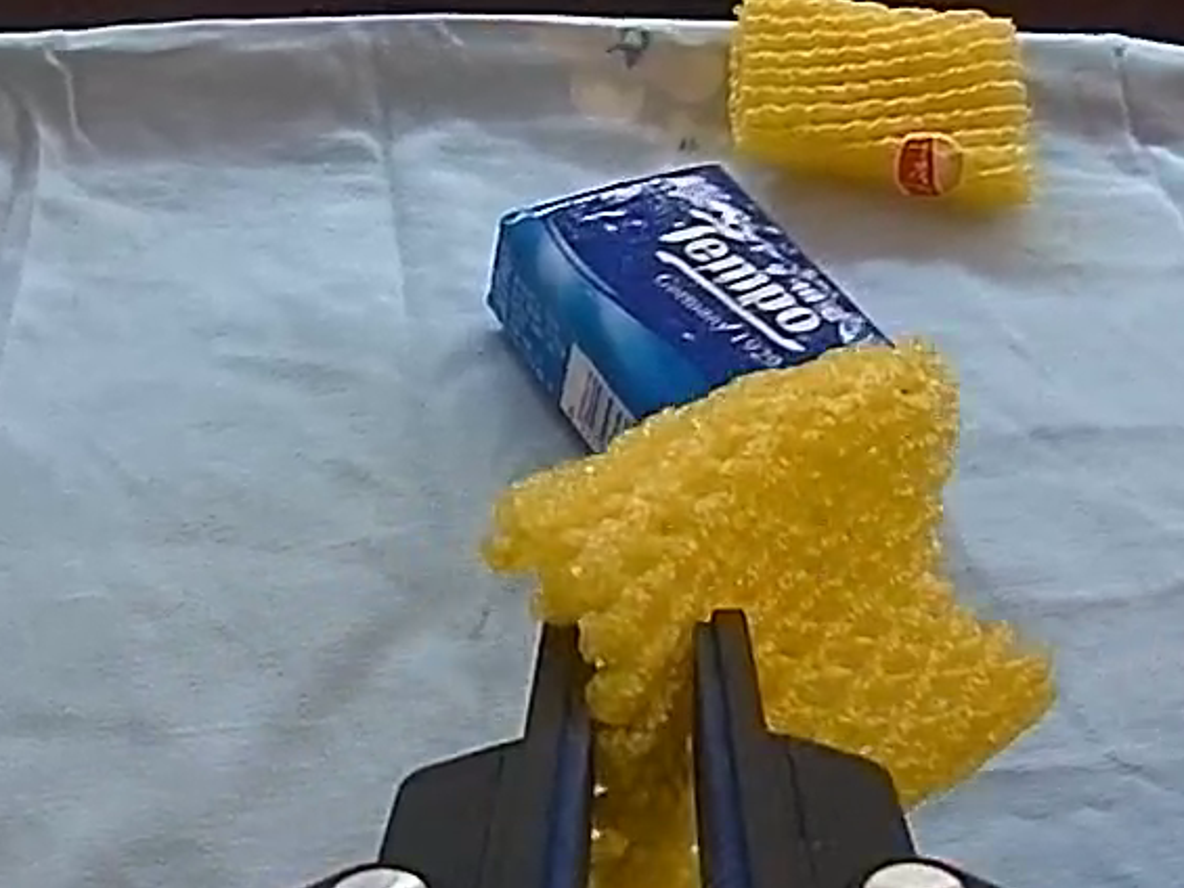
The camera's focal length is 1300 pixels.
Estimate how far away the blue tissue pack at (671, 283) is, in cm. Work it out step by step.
Real span ≈ 5.8 cm
Opposite edges: (512, 347), (790, 237)
Span in the image = √((790 − 512)² + (347 − 237)²) = 299 px
Depth = focal length × real span ÷ span in the image = 1300 × 5.8 ÷ 299 = 25.2 cm
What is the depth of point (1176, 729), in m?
0.213
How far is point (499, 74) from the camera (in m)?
0.310
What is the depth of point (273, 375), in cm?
24.6
